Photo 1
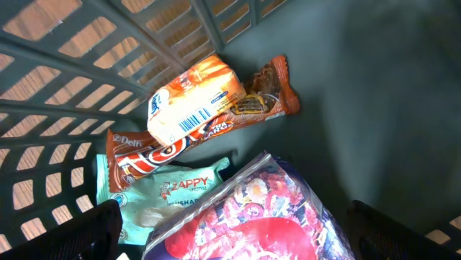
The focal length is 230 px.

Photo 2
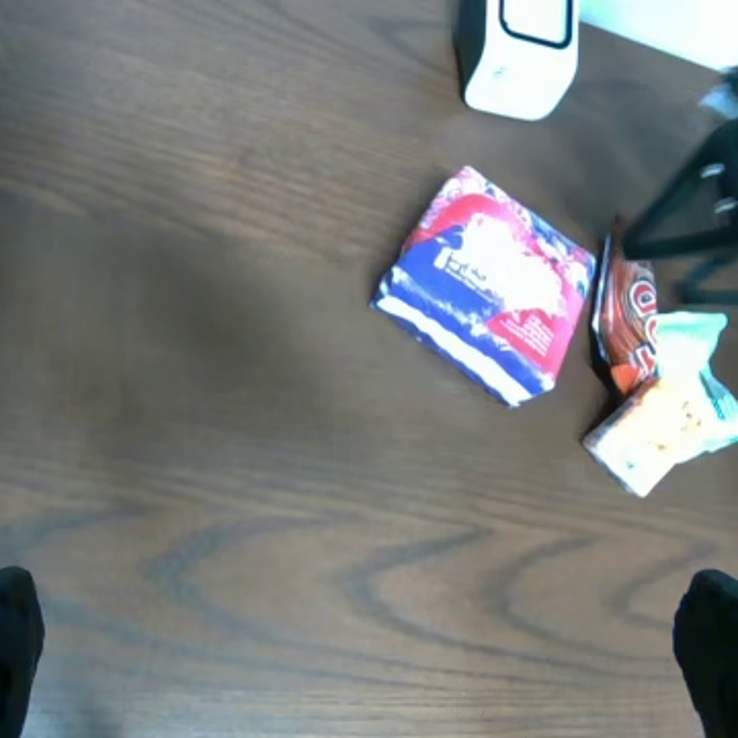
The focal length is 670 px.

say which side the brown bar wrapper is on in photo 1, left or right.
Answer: Left.
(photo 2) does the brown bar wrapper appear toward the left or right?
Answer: Right.
